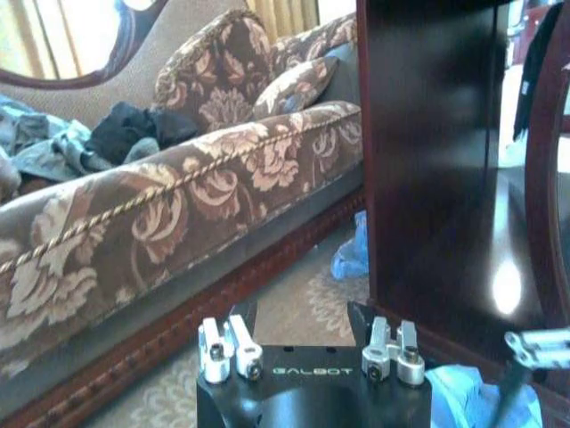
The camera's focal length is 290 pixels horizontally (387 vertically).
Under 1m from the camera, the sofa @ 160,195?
yes
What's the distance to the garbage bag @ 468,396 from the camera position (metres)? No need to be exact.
0.32m
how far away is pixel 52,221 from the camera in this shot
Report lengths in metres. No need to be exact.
0.57m
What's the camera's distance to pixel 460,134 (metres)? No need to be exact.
1.11m
